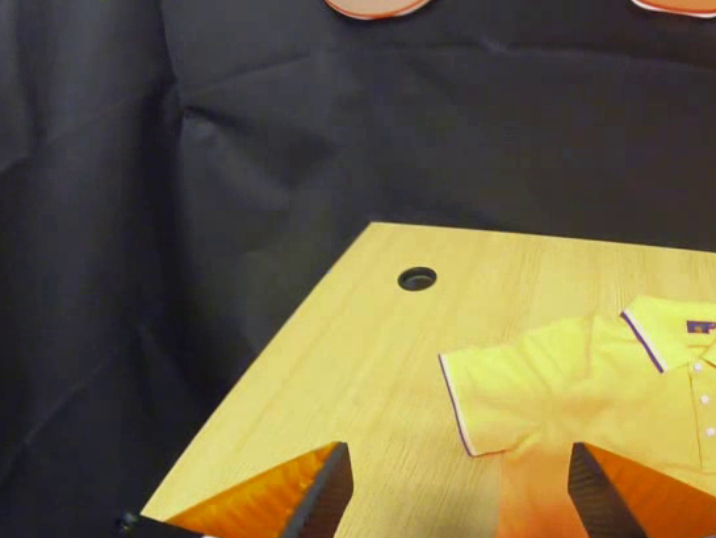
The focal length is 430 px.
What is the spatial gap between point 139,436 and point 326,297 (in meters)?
0.485

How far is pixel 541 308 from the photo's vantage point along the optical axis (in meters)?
0.486

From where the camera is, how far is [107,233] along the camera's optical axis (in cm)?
60.0

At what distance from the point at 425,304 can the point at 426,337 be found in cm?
6.7

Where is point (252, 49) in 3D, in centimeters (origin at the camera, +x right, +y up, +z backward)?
(-19.7, 40.4, -59.8)

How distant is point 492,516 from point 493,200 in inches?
19.97

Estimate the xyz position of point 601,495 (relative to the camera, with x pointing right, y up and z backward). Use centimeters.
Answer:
(6.7, -7.8, -9.2)

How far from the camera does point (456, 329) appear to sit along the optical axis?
1.594 ft

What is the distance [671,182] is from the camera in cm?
45.2

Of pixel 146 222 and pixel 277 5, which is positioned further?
pixel 146 222

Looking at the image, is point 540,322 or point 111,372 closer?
point 540,322

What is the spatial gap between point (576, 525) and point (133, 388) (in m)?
0.707

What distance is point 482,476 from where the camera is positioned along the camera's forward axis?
1.007 feet

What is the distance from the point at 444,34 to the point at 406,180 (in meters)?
0.276

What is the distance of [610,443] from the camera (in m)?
0.291

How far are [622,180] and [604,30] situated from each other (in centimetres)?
24.5

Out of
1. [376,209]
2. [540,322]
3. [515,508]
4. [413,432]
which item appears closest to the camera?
[515,508]

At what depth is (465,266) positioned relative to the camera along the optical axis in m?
0.594

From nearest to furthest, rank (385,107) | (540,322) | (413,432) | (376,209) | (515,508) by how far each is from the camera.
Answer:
(515,508) < (413,432) < (540,322) < (385,107) < (376,209)

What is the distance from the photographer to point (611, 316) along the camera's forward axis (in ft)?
1.454

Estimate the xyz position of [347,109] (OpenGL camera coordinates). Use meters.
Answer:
(-0.027, 0.280, -0.619)

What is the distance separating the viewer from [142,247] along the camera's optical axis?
664 millimetres
